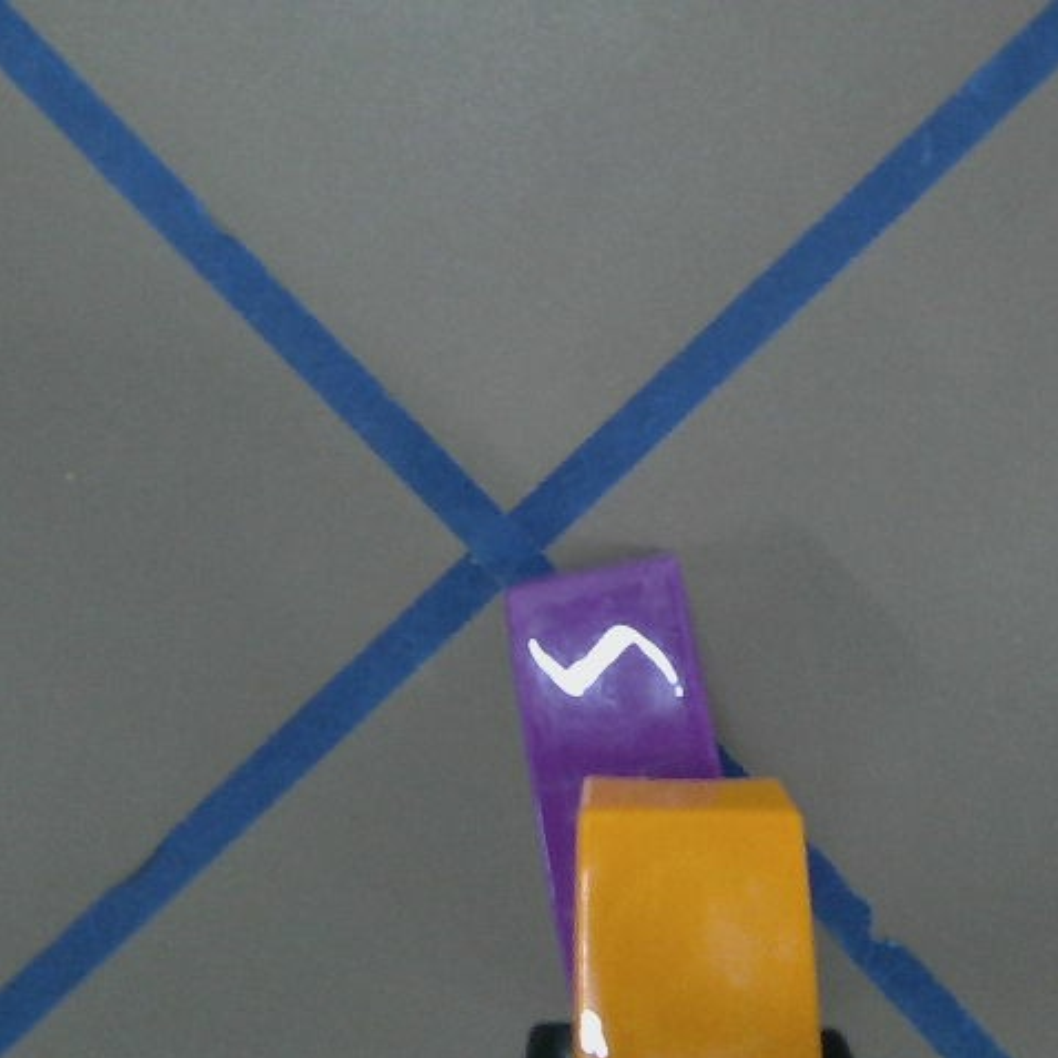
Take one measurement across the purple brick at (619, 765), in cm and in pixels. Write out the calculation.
Physical size ≈ 3.2 cm
Edges: (534, 780), (715, 749)
Size in pixels = sqrt((715 - 534)^2 + (780 - 749)^2) = 184 px
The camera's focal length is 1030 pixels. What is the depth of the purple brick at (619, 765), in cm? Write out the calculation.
Distance = focal length * physical size / size in pixels = 1030 * 3.2 / 184 = 17.9 cm
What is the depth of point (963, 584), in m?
0.194
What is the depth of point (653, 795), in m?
0.144
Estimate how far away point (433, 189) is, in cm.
19.4
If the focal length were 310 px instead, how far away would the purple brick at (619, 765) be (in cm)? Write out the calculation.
Distance = focal length * physical size / size in pixels = 310 * 3.2 / 184 = 5.4 cm
